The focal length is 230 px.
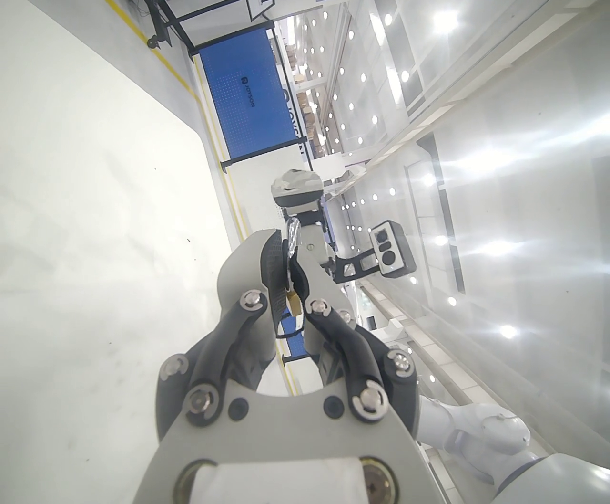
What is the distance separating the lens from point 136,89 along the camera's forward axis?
0.36 m

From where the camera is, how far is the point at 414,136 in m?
4.16

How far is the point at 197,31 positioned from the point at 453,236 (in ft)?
16.12

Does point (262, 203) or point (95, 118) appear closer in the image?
point (95, 118)

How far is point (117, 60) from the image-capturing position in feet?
4.49

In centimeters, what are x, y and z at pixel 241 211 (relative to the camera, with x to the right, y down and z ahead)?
(-79.4, -60.2, 331.4)

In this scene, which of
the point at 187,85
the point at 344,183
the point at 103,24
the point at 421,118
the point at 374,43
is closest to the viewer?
the point at 103,24

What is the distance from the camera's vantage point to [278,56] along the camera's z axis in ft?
9.60

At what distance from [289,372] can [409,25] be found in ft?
19.55

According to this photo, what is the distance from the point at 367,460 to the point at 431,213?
514.6cm

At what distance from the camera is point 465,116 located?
3134 millimetres

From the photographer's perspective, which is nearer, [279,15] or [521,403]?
[279,15]

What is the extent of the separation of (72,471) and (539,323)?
4364mm

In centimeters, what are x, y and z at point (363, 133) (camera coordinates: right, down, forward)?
(177.4, -312.4, 592.8)

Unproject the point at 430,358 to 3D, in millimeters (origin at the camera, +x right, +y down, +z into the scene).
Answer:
(2862, 2243, 4727)

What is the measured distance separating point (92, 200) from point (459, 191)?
4486 mm

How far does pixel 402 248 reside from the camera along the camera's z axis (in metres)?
0.28

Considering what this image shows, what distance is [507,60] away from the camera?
89.46 inches

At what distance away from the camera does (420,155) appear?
430.4 cm

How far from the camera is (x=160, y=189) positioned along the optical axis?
380mm

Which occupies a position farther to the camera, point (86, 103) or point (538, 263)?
point (538, 263)

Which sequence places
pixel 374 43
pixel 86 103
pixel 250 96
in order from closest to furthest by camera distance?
pixel 86 103
pixel 250 96
pixel 374 43

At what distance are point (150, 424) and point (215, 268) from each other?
0.33m
